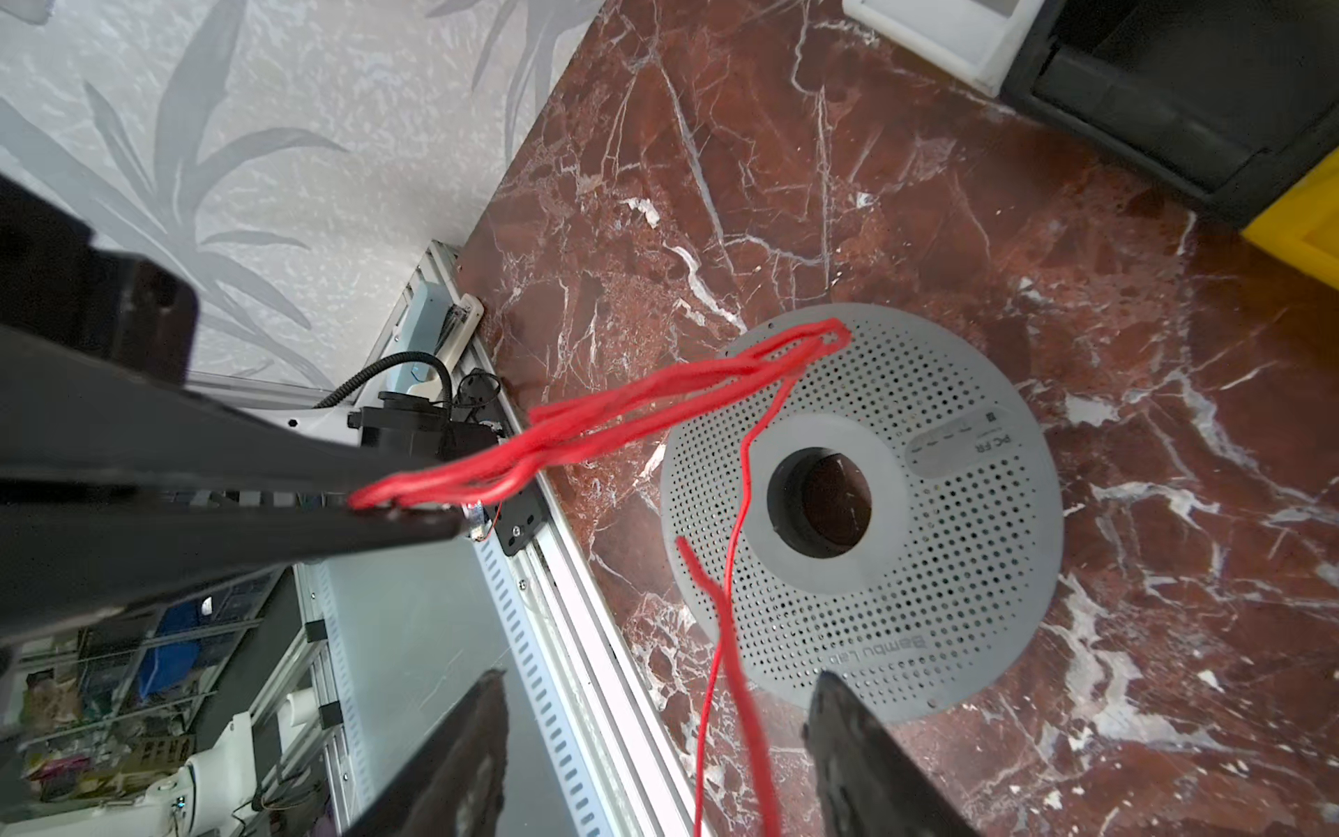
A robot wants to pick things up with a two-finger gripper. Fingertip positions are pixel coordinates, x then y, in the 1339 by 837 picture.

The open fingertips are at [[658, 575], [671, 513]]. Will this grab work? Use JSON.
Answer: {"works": false, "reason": "misses"}

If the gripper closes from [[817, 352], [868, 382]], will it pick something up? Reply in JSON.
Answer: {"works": false, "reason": "misses"}

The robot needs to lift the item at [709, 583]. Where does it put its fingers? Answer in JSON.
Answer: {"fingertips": [[725, 484], [772, 507]]}

